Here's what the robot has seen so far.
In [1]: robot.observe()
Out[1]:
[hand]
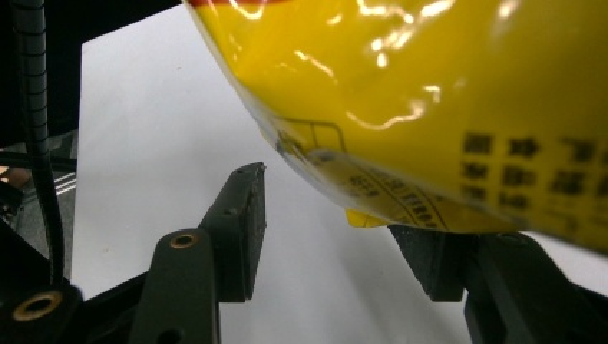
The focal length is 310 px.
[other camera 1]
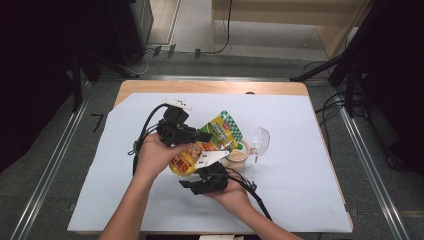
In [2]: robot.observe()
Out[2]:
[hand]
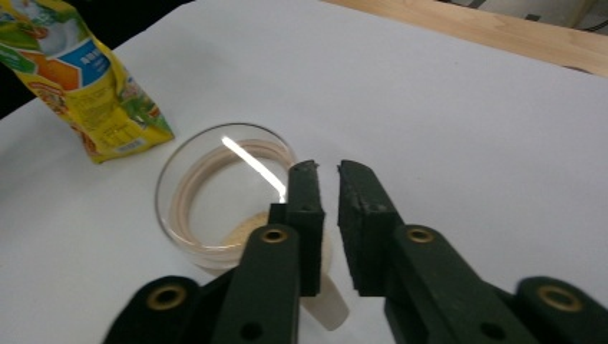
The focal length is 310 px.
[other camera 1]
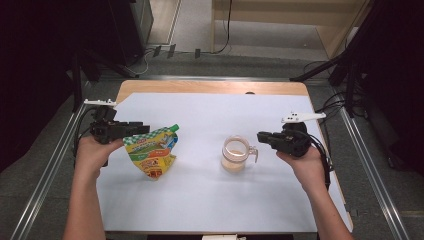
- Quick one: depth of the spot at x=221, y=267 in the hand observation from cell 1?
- It's about 7.5 cm away.
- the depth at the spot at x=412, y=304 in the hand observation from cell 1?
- It's 12.6 cm away.
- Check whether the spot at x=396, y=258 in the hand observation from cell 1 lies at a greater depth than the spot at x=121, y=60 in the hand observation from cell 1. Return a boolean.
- false
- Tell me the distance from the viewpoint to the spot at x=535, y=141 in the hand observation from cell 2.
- About 24.1 cm from the camera.
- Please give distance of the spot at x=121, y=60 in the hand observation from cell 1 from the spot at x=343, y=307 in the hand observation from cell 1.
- Approximately 29.3 cm.
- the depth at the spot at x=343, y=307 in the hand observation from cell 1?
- About 13.1 cm.
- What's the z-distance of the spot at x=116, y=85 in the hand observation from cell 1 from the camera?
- It's roughly 26.7 cm from the lens.
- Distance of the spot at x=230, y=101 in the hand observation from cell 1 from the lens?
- About 22.6 cm from the camera.
